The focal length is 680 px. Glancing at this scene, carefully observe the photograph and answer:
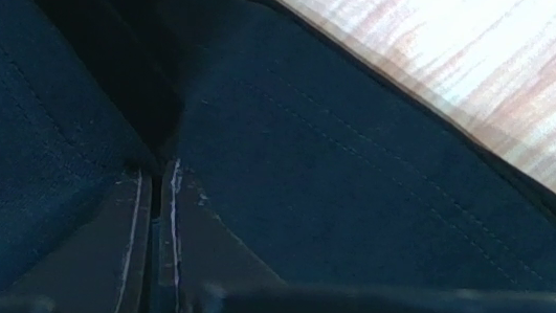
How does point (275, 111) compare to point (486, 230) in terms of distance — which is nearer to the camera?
point (275, 111)

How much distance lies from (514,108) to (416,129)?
2.8cm

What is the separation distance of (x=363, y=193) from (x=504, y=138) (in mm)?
42

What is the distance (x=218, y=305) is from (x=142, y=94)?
0.528ft

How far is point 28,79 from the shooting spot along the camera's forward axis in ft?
0.61

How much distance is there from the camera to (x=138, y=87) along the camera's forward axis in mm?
188

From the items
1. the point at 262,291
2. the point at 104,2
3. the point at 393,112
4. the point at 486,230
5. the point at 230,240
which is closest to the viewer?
the point at 262,291

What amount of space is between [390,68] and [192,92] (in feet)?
0.18

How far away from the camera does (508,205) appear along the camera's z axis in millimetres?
213

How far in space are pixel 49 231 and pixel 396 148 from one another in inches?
4.40

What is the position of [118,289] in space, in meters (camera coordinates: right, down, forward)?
(-0.019, 0.015, 0.078)

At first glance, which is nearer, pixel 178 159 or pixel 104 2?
pixel 104 2

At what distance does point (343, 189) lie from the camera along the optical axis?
0.21 m

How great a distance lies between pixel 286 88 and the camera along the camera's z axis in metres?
0.19

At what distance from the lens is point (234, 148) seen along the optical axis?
0.660 ft

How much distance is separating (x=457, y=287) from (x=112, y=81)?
126 millimetres

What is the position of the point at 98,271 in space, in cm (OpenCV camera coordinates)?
(-2.3, 1.4, 8.4)

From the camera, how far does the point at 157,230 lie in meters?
0.10

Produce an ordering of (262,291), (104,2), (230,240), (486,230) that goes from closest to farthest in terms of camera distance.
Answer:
1. (262,291)
2. (230,240)
3. (104,2)
4. (486,230)

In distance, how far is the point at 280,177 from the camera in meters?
0.21

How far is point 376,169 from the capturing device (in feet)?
0.68

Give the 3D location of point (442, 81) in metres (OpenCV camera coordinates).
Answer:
(0.044, -0.021, 0.198)

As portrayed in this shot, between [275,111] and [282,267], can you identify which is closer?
[275,111]
